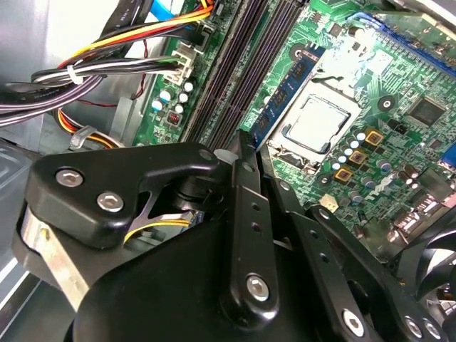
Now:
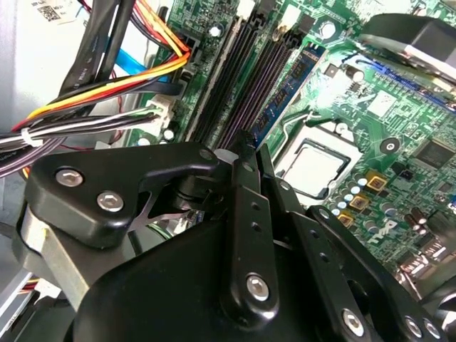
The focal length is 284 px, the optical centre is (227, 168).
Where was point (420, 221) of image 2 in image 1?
[412, 176]
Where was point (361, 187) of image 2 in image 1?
[360, 142]
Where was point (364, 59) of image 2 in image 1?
[365, 16]
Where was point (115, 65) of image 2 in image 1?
[149, 12]
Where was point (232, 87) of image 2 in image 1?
[247, 45]
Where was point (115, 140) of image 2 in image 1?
[137, 97]
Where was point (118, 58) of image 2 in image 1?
[153, 6]
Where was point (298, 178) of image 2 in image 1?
[303, 132]
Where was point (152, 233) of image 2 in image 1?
hidden
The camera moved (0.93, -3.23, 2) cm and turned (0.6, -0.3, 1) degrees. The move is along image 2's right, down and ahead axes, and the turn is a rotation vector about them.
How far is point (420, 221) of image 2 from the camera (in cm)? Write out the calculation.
Match in image 1: (412, 176)
Lens distortion: small
Without the rotation = (412, 176) rotated by (-0.6, 0.3, -1) degrees = (414, 176)
Shift in y = 176 - 221 = -45 px
Pixels from centre = 176 - 168 = 8 px
Depth = (focal length · move down - pixels from centre · move ahead) / shift = (284 · (-3.23) - 8 · 2) / (-45) = (-917.32 - 16) / (-45) = -933.32 / (-45) = 20.7 cm
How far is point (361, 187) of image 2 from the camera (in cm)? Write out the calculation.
Match in image 1: (360, 142)
Lens distortion: small
Without the rotation = (360, 142) rotated by (-0.6, 0.3, -1) degrees = (361, 143)
Shift in y = 143 - 187 = -44 px
Pixels from centre = 143 - 168 = -25 px
Depth = (focal length · move down - pixels from centre · move ahead) / shift = (284 · (-3.23) - (-25) · 2) / (-44) = (-917.32 - (-50)) / (-44) = -867.32 / (-44) = 19.7 cm
